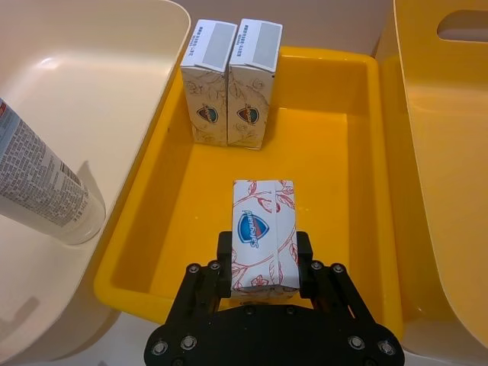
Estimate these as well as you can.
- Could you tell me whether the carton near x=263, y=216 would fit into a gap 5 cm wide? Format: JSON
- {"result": true}
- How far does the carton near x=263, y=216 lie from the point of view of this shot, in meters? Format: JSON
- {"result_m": 0.157}
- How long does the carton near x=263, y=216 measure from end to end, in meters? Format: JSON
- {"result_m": 0.057}
